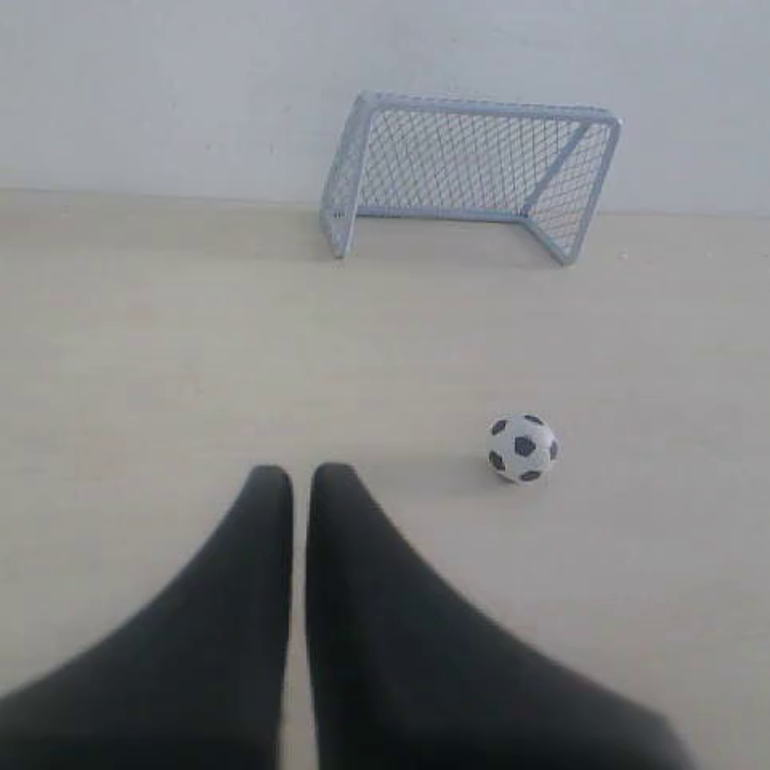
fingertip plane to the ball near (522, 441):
0.255m
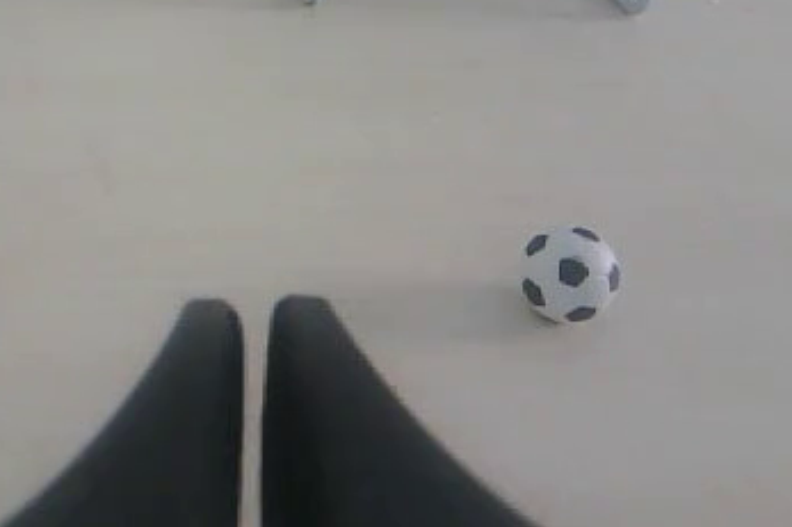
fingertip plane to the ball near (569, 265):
0.255m
